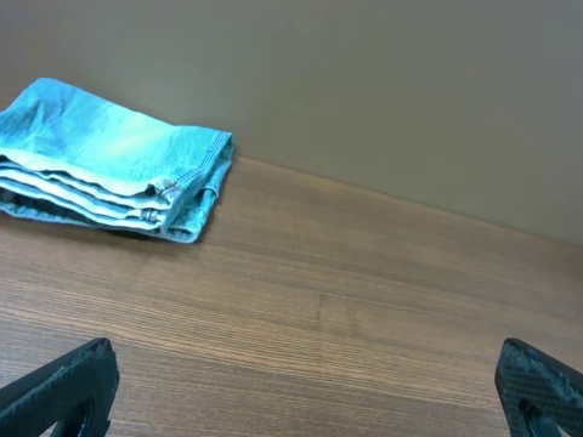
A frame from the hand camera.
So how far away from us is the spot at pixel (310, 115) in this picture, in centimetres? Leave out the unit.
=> 56.3
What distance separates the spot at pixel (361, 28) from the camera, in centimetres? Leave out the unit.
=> 49.4
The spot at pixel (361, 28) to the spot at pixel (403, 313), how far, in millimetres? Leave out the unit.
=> 353
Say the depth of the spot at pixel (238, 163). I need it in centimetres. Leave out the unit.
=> 58.1
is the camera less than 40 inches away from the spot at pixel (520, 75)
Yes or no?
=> Yes.
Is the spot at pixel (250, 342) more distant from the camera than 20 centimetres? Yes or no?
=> Yes.
